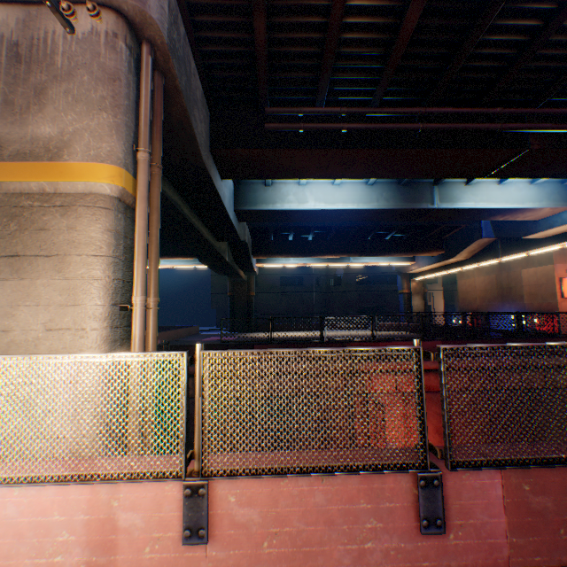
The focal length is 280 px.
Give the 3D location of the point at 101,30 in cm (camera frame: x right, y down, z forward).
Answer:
(-312, -433, 485)

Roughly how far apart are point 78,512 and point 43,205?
434 centimetres

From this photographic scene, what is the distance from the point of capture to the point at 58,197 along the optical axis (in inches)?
181

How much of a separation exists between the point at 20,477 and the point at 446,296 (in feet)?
194

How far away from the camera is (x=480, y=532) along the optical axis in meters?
2.86

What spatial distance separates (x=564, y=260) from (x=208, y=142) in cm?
2861

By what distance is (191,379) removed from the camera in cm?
1309

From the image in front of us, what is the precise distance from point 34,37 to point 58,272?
13.2 feet

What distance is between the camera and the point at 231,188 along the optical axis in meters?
13.7

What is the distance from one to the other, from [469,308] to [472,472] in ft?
116

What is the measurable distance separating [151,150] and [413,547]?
7.28 metres

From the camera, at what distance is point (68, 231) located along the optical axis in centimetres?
454

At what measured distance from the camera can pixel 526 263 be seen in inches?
982

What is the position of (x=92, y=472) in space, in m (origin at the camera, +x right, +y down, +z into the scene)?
(-1.78, 1.76, 2.64)

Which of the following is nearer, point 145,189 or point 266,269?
point 145,189

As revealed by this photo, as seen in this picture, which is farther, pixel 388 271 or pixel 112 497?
pixel 388 271

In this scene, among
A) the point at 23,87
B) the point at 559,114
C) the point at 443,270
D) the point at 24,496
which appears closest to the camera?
the point at 24,496

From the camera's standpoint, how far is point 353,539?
282cm

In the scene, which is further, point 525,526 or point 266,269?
point 266,269

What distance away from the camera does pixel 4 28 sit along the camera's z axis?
4.78 metres

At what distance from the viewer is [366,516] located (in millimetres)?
2846

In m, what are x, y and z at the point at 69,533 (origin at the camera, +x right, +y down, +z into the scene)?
(-2.07, 2.43, 2.75)

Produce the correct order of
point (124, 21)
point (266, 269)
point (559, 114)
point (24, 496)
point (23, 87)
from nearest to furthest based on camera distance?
point (24, 496) < point (23, 87) < point (124, 21) < point (559, 114) < point (266, 269)
